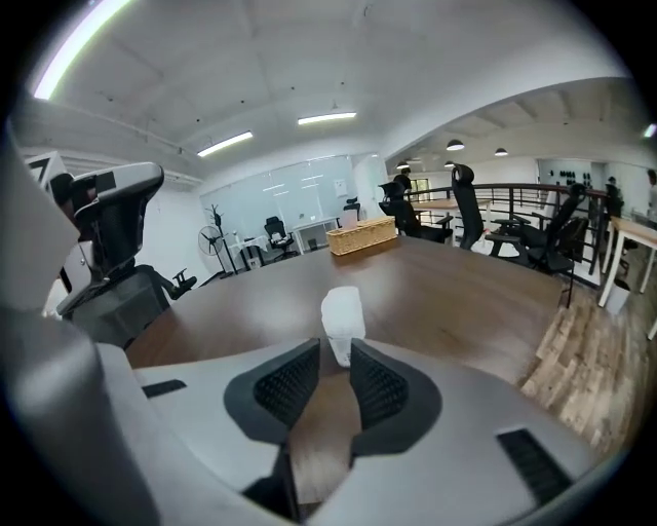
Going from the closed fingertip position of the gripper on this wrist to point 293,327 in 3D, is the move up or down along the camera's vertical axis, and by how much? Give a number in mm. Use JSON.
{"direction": "down", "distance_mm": 62}

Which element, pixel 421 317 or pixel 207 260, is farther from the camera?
pixel 207 260

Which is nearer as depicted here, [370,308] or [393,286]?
[370,308]

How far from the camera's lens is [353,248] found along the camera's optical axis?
1.959ft

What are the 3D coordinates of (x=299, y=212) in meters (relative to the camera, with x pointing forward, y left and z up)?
(3.817, 0.860, 1.322)

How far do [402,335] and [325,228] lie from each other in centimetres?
393.7

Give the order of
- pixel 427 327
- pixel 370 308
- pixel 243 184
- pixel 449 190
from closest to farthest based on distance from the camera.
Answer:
pixel 427 327 < pixel 370 308 < pixel 449 190 < pixel 243 184

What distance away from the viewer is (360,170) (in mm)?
4142

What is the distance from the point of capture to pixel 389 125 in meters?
2.952

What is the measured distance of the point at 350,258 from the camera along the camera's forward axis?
0.538 metres

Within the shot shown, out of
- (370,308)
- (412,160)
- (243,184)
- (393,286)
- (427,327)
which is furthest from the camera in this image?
(412,160)

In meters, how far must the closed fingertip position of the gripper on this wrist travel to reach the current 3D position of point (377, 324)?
0.148

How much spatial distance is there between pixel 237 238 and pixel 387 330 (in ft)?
13.983

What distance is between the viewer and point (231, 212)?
11.626ft

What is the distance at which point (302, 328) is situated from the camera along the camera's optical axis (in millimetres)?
258

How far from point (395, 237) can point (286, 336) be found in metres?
0.583

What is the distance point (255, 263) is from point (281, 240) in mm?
858

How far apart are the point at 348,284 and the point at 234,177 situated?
451.2 cm

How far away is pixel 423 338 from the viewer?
6.99 inches

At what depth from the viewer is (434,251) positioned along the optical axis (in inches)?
16.91

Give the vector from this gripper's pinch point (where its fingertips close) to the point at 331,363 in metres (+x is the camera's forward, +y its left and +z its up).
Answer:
(0.075, -0.005, -0.077)

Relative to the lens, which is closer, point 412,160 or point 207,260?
point 207,260

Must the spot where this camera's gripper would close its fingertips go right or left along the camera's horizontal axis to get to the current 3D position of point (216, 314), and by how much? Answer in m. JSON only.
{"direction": "left", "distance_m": 0.320}

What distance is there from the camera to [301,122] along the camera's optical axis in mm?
2315

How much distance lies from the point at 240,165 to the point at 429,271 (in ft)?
15.211

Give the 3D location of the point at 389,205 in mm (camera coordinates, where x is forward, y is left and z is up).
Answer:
(1402, -549, 559)

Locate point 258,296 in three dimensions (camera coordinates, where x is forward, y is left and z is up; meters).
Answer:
(0.416, 0.214, -0.094)
